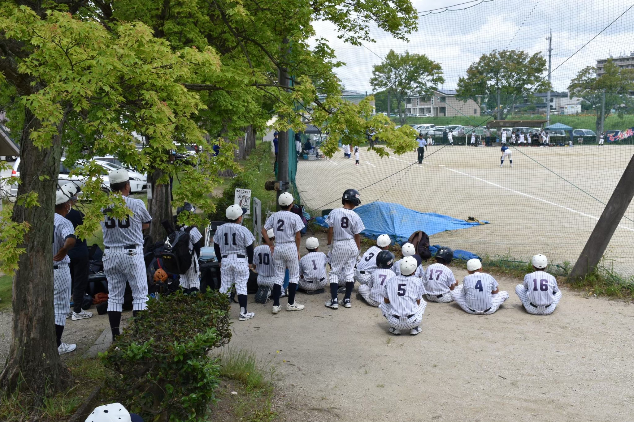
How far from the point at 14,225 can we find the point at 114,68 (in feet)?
4.82

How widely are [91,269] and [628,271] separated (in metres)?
9.23

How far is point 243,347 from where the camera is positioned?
21.0 feet

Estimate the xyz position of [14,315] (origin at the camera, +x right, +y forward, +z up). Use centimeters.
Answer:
(-274, 475, -95)

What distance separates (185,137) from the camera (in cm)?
546

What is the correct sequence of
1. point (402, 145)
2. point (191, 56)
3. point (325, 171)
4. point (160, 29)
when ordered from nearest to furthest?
point (191, 56), point (402, 145), point (160, 29), point (325, 171)

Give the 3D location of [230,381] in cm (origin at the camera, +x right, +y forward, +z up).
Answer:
(-89, 538, -174)

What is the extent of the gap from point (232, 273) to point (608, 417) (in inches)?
188

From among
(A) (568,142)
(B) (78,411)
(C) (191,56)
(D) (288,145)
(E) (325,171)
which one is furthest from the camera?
(E) (325,171)

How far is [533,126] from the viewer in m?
15.2

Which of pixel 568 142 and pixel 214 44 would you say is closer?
pixel 214 44

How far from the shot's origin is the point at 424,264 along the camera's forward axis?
10.2m

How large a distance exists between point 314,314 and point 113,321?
279cm

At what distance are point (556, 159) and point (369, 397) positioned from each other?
1670 centimetres

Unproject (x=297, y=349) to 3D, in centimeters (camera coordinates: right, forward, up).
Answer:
(-24, 636, -168)

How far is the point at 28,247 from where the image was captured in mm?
4668

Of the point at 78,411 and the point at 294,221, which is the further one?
the point at 294,221

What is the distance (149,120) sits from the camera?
4.82m

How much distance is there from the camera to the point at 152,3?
911cm

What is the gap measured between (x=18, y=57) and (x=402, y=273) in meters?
4.88

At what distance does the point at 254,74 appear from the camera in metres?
8.41

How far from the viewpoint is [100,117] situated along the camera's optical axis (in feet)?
16.2

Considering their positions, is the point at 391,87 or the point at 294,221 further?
the point at 391,87
